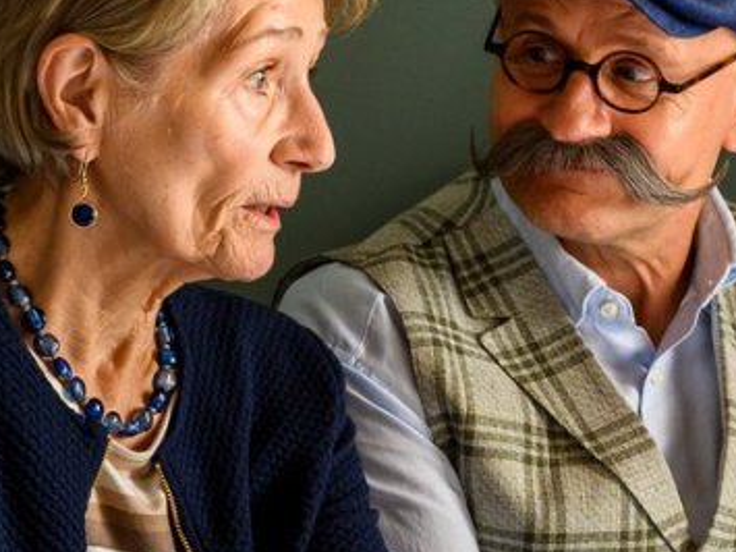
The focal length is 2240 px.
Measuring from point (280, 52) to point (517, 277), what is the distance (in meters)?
0.47

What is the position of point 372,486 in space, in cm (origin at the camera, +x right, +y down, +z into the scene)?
(0, 18, 191)

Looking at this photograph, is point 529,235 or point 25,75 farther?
point 529,235

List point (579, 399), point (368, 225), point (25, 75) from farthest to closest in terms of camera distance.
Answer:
point (368, 225)
point (579, 399)
point (25, 75)

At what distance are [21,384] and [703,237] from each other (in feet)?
2.52

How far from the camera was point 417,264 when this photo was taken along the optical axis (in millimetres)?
2019

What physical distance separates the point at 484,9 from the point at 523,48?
2.77 feet

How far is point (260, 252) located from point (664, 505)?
501 mm

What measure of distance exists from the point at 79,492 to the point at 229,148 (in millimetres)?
267

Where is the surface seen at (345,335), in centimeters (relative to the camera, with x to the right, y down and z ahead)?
(-2, 5, 197)

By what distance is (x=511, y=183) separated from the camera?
2027mm

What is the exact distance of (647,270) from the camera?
2.09 m

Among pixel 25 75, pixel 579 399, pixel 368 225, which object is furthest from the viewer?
pixel 368 225

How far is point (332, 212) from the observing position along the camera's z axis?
2932 mm

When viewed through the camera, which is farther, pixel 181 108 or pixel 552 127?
pixel 552 127

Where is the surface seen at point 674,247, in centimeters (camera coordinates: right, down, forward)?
(29, -3, 209)

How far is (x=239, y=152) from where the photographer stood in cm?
162

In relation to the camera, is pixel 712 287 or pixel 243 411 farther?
pixel 712 287

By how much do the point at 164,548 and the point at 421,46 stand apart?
1287 mm

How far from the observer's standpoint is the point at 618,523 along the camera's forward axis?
76.5 inches

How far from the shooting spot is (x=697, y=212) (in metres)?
2.10

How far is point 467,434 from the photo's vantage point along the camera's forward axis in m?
1.94

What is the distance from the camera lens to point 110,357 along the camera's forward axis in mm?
1678
